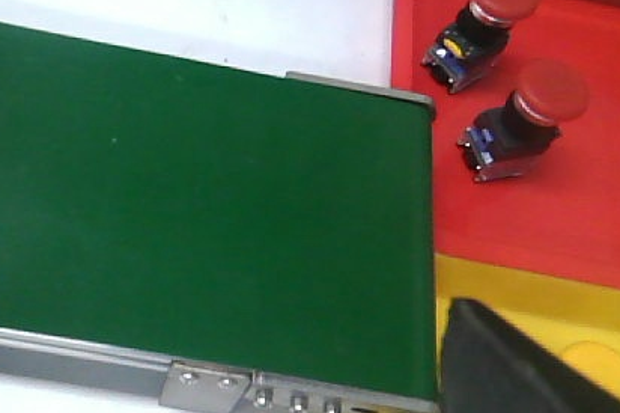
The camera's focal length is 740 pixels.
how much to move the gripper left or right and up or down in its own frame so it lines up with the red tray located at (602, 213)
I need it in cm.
22.3 centimeters right; 11.3 centimeters down.
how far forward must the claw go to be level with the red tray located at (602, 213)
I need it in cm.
30.1 centimeters.
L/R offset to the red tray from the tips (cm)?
22.3 centimeters right.
